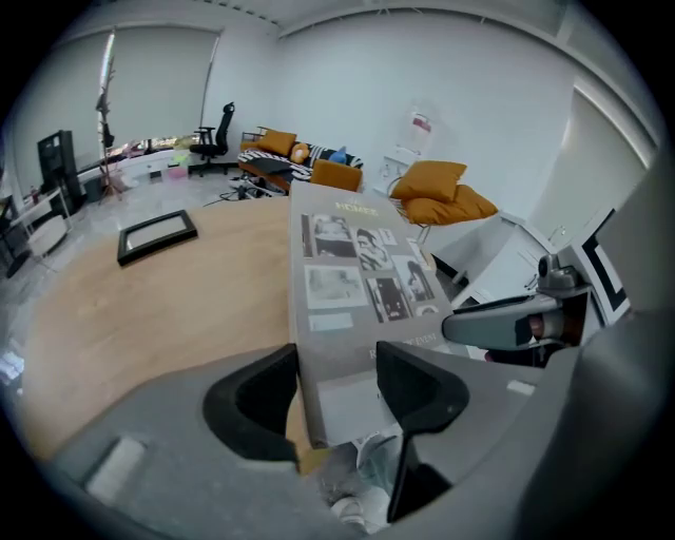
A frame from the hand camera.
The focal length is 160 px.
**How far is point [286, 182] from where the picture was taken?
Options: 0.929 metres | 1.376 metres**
1.376 metres

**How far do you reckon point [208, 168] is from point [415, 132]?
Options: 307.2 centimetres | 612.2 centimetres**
307.2 centimetres

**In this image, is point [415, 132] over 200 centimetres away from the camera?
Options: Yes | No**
No

